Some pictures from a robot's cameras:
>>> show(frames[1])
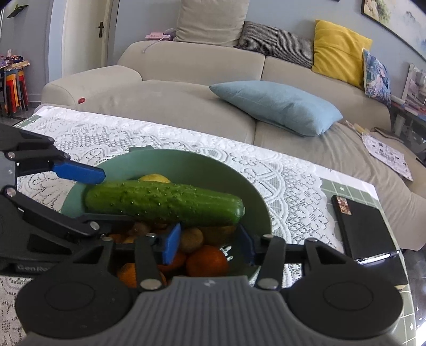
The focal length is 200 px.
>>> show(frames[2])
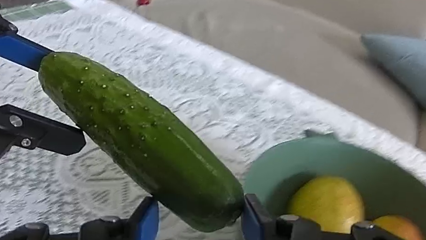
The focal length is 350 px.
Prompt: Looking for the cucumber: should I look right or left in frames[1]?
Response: left

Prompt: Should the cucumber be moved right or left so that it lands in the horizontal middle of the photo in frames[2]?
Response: right

